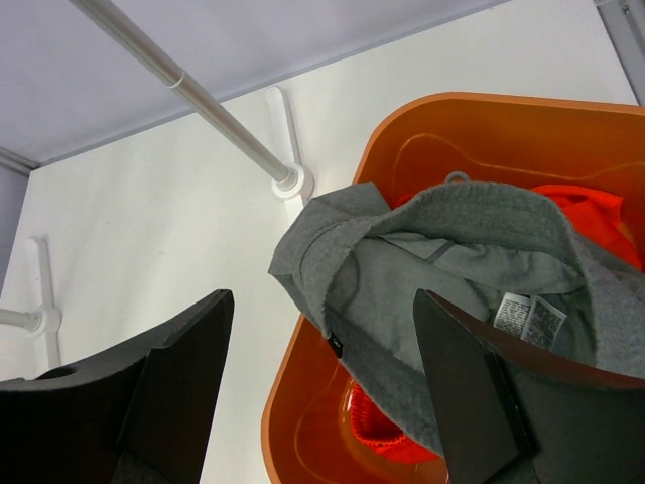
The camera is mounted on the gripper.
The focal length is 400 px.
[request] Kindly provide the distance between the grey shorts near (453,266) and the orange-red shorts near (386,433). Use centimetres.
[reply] Looks like 17 cm.
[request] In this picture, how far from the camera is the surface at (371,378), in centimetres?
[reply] That's 29 cm.
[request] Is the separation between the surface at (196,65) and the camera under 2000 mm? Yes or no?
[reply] Yes
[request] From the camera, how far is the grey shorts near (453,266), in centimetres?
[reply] Looks like 32 cm.
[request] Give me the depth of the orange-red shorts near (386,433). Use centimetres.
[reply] 37 cm, roughly.
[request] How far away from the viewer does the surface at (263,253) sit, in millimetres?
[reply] The camera is 581 mm from the surface at (263,253).
